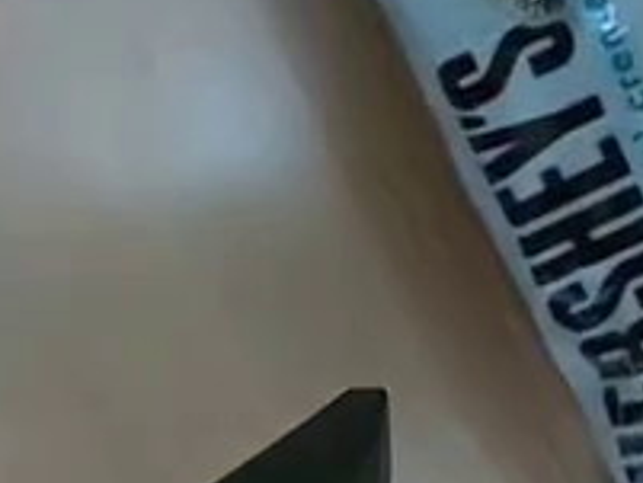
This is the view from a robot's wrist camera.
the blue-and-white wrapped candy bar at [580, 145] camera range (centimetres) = 10.6
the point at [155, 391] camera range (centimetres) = 12.6
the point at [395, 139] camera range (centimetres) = 11.8
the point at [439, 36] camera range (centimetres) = 10.7
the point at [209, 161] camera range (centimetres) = 12.1
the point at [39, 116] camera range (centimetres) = 12.2
